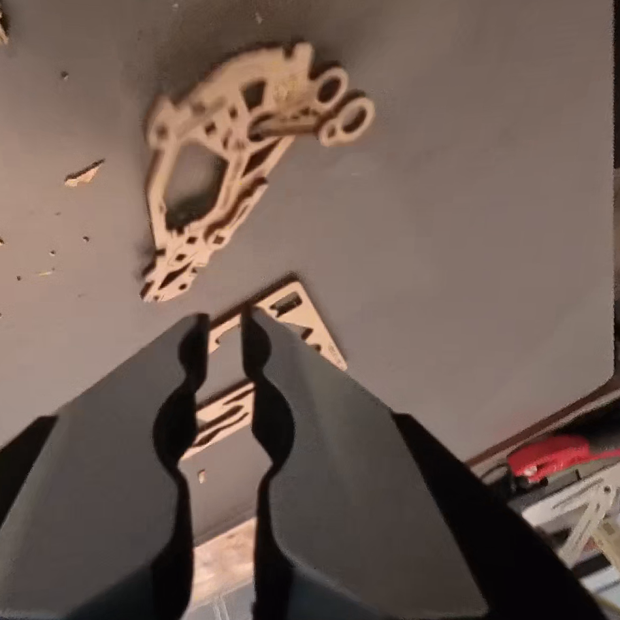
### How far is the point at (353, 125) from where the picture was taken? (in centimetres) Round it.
18 cm

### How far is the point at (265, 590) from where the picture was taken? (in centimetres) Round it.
7 cm

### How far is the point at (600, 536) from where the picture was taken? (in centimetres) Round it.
132 cm

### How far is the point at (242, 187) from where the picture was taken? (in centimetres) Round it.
18 cm

